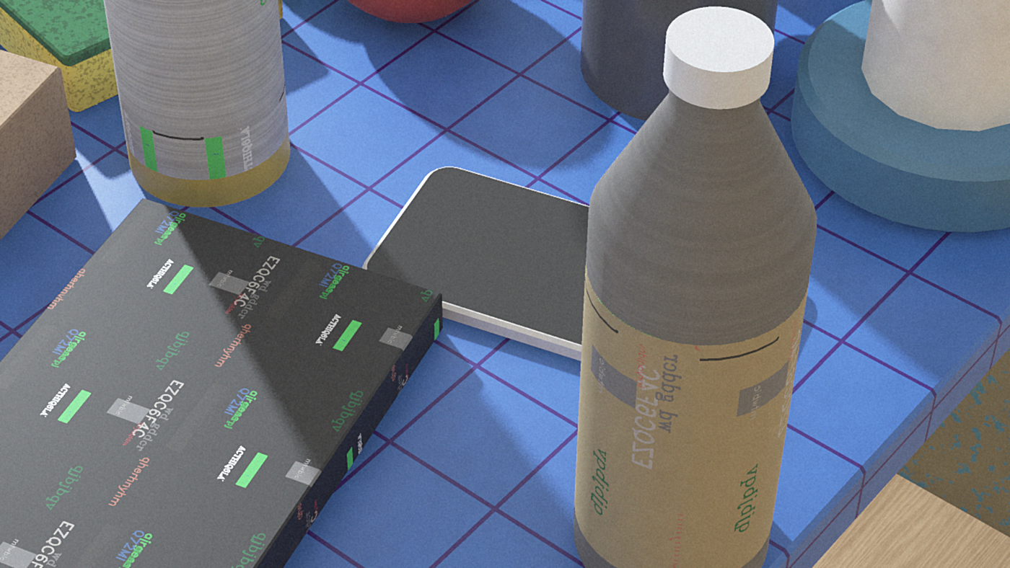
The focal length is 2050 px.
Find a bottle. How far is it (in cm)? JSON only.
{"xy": [692, 315], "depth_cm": 59.8}
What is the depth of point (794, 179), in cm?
60.2
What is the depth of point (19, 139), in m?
0.82
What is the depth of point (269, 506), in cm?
70.2
